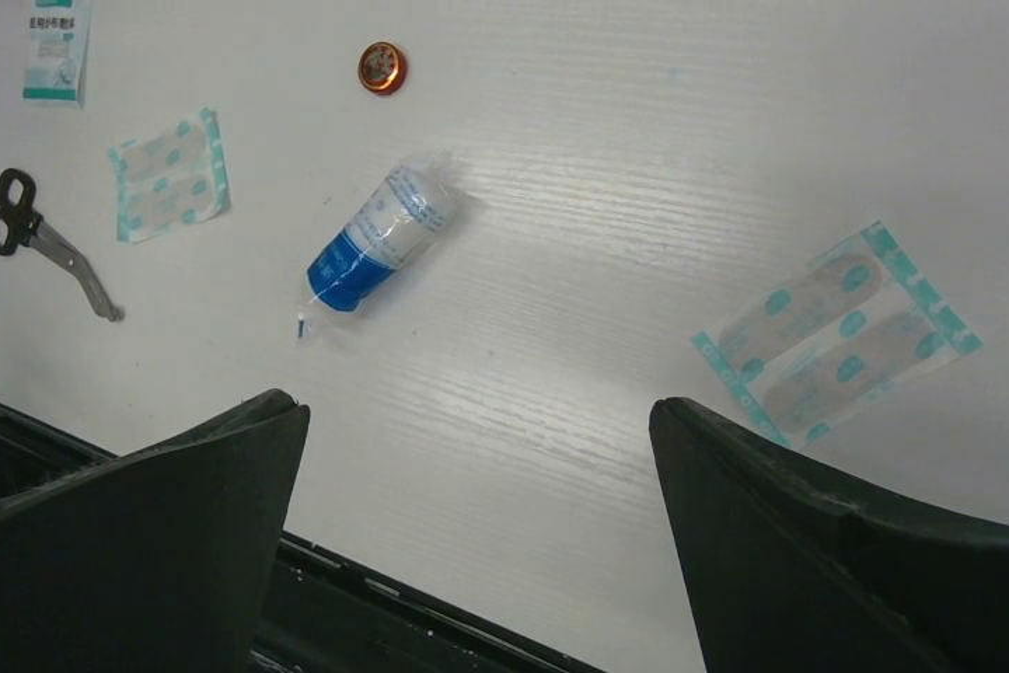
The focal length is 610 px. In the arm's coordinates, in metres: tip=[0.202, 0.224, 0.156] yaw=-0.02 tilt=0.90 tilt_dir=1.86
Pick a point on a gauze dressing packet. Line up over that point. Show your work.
Gauze dressing packet: at (855, 328)
Going straight down, the gripper lands at: (591, 362)
Offset right in the image ≈ 0.111 m
Offset up in the image ≈ 0.018 m
Image right, in the arm's axes = (cos(yaw), sin(yaw)) = (cos(-0.02), sin(-0.02)) = (1.000, -0.020)
Image up, in the arm's axes = (-sin(yaw), cos(yaw)) = (0.020, 1.000)
Move = offset right × image right + offset up × image up = 0.111 × (1.000, -0.020) + 0.018 × (0.020, 1.000) = (0.111, 0.016) m
Target = tip + move = (0.202, 0.224) + (0.111, 0.016) = (0.313, 0.240) m
Length of the move = √(0.111² + 0.016²) = 0.112 m
Lined up before moving (within 0.02 m)? 0.112 ≥ 0.02, so no
